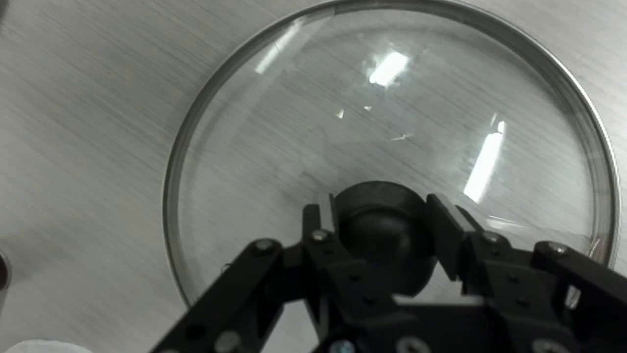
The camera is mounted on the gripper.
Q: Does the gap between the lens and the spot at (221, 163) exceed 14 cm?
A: yes
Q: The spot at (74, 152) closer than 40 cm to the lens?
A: yes
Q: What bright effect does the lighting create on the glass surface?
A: Bright white reflections
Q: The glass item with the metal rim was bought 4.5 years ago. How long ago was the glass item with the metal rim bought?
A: 4.5 years ago
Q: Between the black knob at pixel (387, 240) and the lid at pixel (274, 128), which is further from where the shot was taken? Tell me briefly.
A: Probably the lid.
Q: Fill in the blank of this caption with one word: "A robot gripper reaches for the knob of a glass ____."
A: Lid
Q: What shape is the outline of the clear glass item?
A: The clear glass item has a round outline.
